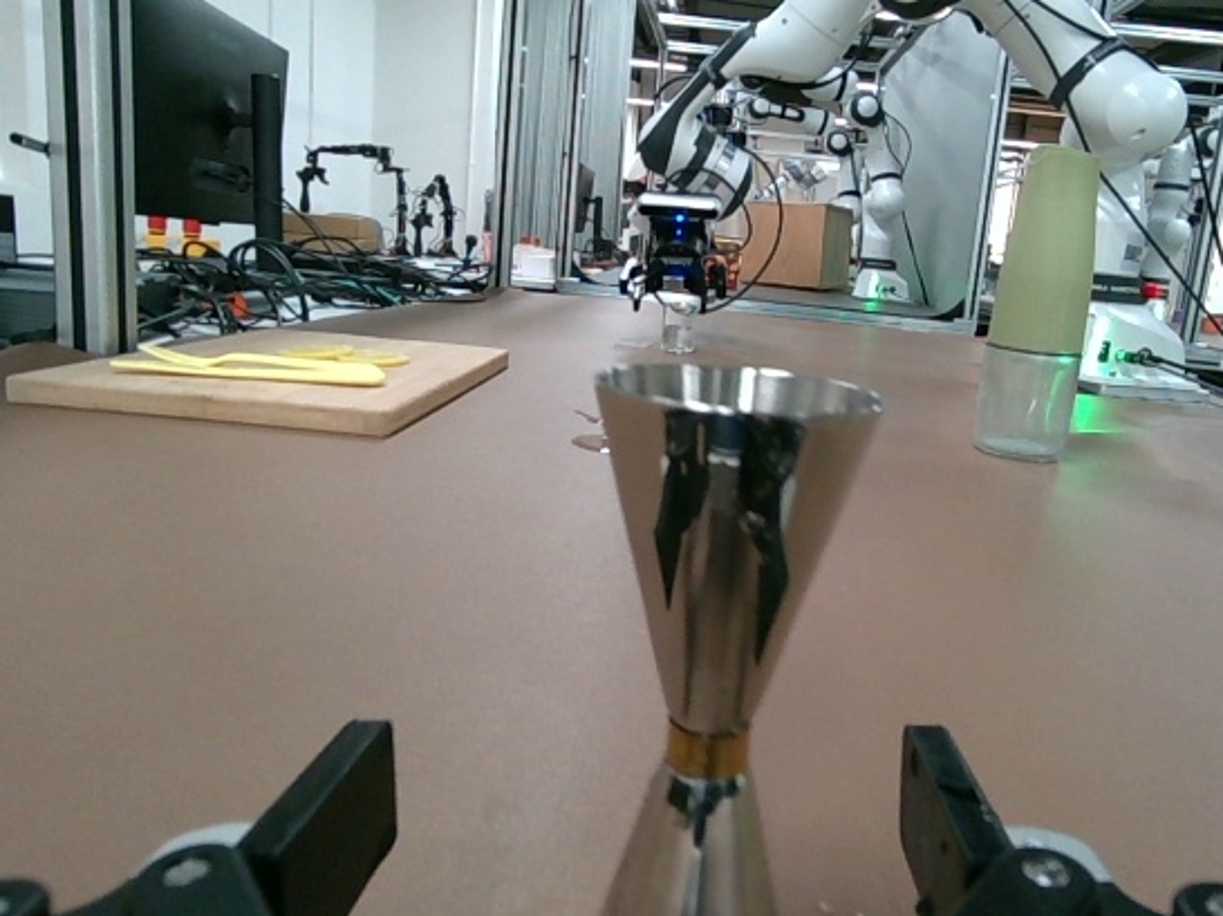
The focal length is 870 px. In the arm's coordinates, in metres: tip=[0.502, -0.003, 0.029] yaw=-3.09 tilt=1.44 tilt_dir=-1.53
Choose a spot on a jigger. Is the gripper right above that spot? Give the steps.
Jigger: at (722, 648)
Spot straight below the gripper: (645, 834)
Error right in the picture: about 0.011 m
Error up in the picture: about -0.019 m, ignoring height (the point only appears above the landing spot because of the viewpoint)
Picture right, in the arm's axes = (cos(yaw), sin(yaw)) = (cos(-3.09), sin(-3.09)) = (-0.999, -0.052)
Picture up, in the arm's axes = (-sin(yaw), cos(yaw)) = (0.052, -0.999)
Move = error right * picture right + error up * picture up = 0.011 * (-0.999, -0.052) + (-0.019) * (0.052, -0.999) = (-0.012, 0.018) m
Goal = tip + move = (0.502, -0.003) + (-0.012, 0.018) = (0.490, 0.015) m
Length of the move = sqrt((-0.012)^2 + 0.018^2) = 0.022 m
Lined up (within 0.02 m)? 0.022 >= 0.02, so no
